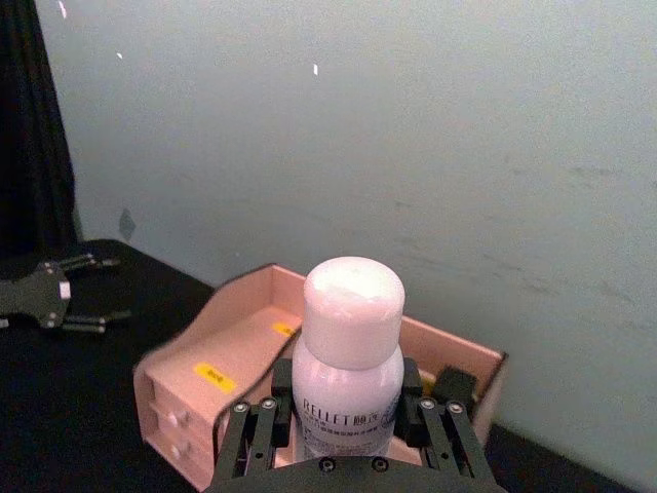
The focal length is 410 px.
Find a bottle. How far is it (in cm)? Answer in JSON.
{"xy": [347, 362], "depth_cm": 12.3}
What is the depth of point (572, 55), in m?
0.340
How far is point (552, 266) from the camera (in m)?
0.392
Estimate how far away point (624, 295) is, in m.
0.363
